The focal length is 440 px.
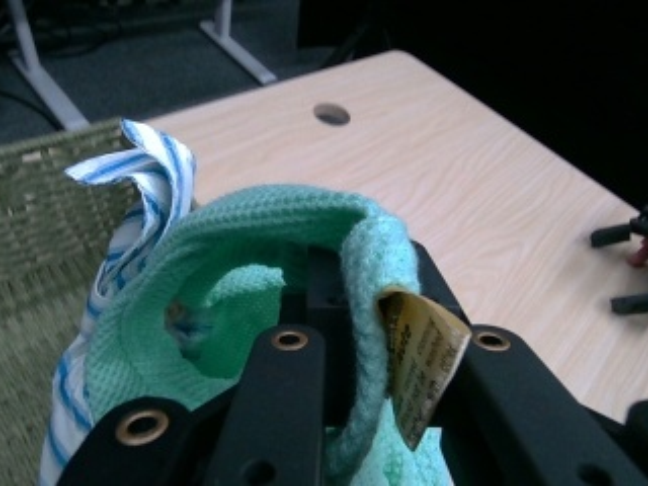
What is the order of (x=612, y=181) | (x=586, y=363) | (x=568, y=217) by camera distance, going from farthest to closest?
1. (x=612, y=181)
2. (x=568, y=217)
3. (x=586, y=363)

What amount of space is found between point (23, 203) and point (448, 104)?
1.828ft

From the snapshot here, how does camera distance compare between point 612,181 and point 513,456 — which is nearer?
point 513,456

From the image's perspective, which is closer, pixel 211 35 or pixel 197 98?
pixel 197 98

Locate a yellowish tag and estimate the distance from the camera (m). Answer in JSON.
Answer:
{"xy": [422, 355], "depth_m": 0.071}

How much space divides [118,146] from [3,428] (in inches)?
7.66

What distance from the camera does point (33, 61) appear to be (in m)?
1.451

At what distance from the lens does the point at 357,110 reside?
23.17 inches

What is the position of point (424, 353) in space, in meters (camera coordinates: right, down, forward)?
(0.016, 0.018, 0.071)

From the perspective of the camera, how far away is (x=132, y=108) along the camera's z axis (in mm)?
1532

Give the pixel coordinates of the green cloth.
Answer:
(280,252)

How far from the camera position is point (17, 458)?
0.263 meters

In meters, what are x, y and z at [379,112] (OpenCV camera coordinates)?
(0.076, -0.178, 0.598)

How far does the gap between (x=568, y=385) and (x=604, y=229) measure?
215mm

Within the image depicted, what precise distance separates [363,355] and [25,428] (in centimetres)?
29.1

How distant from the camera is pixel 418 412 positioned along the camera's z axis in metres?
0.072

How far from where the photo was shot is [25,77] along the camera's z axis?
1.487 meters

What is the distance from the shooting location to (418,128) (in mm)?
593

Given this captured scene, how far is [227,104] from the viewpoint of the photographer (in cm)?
53.3
